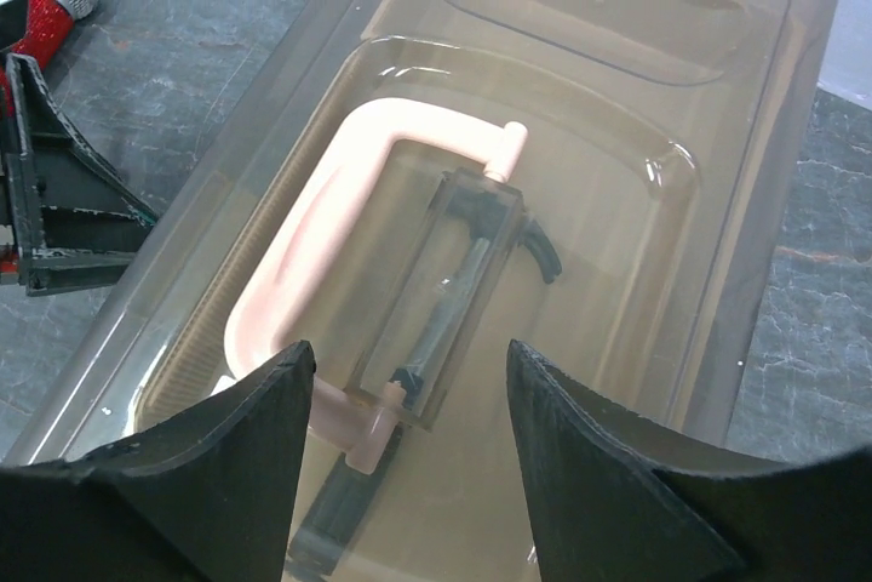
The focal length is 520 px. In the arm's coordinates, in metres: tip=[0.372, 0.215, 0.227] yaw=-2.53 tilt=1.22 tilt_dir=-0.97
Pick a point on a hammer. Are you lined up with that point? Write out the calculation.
Hammer: at (332, 520)
Where the gripper would land, going straight down: (409, 358)
Gap right in the image ≈ -0.022 m
Gap up in the image ≈ -0.045 m
Image right, in the arm's axes = (cos(yaw), sin(yaw)) = (cos(-2.53), sin(-2.53)) = (-0.819, -0.574)
Image up, in the arm's axes = (-sin(yaw), cos(yaw)) = (0.574, -0.819)
Move = gap right × image right + gap up × image up = -0.022 × (-0.819, -0.574) + (-0.045) × (0.574, -0.819) = (-0.008, 0.049) m
Goal = tip + move = (0.372, 0.215) + (-0.008, 0.049) = (0.364, 0.264) m
Distance to move = √((-0.008)² + 0.049²) = 0.050 m
Lined up (within 0.02 m)? 0.050 ≥ 0.02, so no
